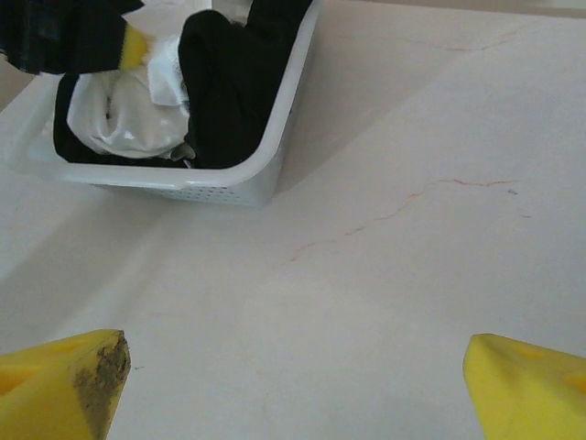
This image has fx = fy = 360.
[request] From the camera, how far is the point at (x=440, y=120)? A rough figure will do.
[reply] 35 cm.
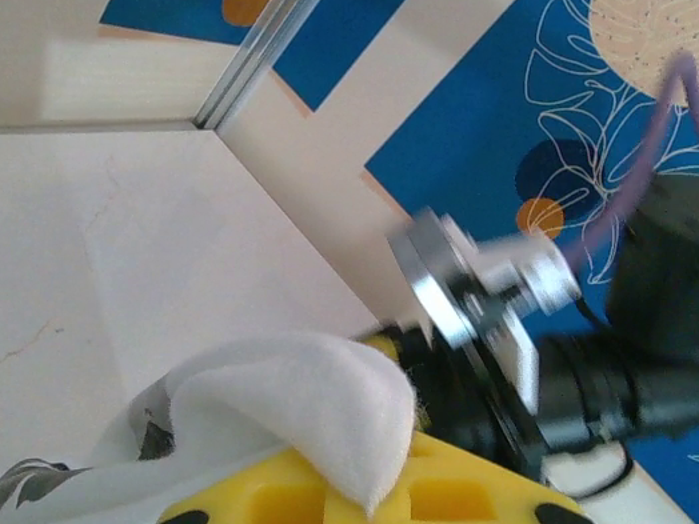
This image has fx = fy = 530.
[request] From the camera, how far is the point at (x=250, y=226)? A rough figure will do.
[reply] 71 cm.
